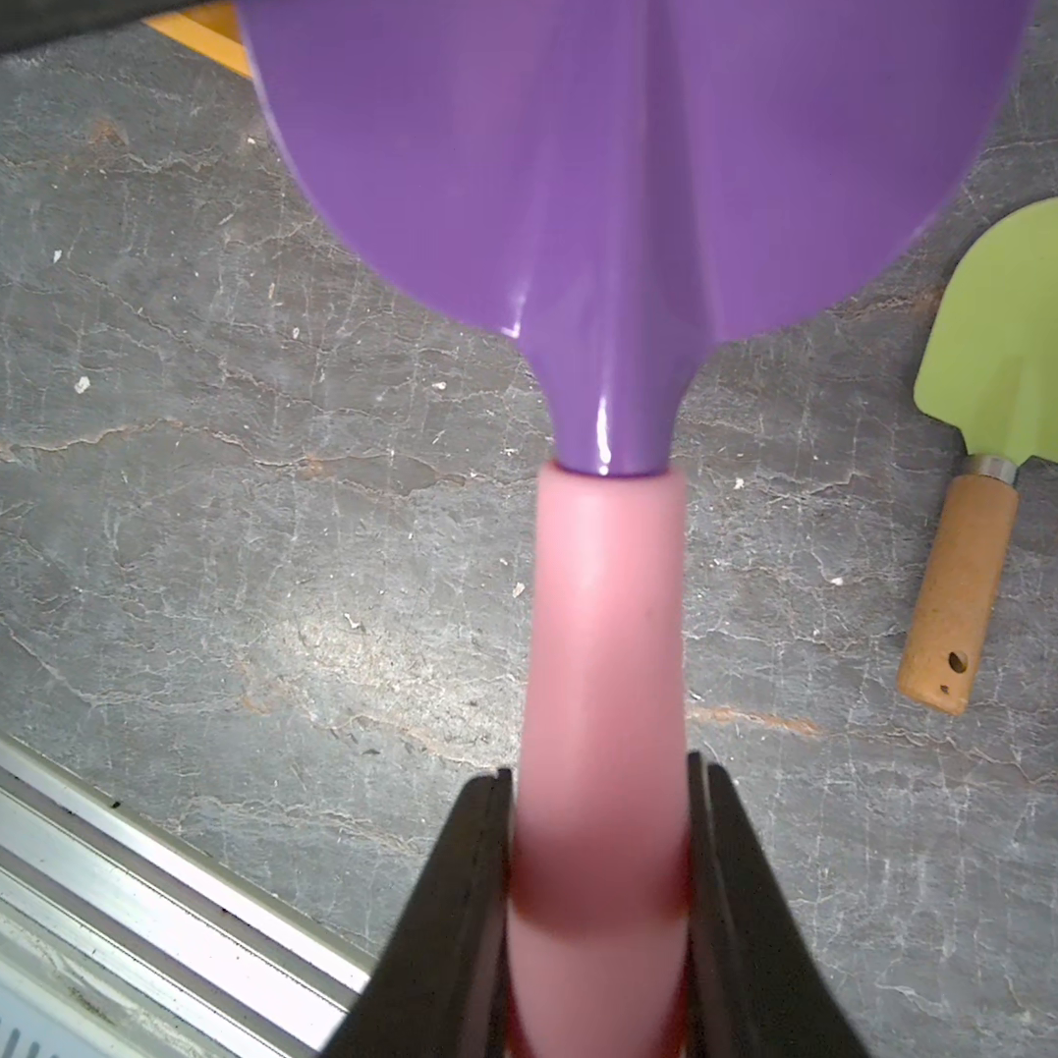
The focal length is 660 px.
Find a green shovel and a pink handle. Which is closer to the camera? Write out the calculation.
Green shovel: pixel (1044, 318), depth ≈ 25.9 cm
Pink handle: pixel (599, 838), depth ≈ 7.6 cm
Depths: 7.6 < 25.9
Answer: pink handle
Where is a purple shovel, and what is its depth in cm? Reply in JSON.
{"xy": [626, 118], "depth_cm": 7.1}
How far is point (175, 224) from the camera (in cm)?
30.7
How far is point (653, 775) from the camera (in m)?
0.079
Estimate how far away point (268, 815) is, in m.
0.291
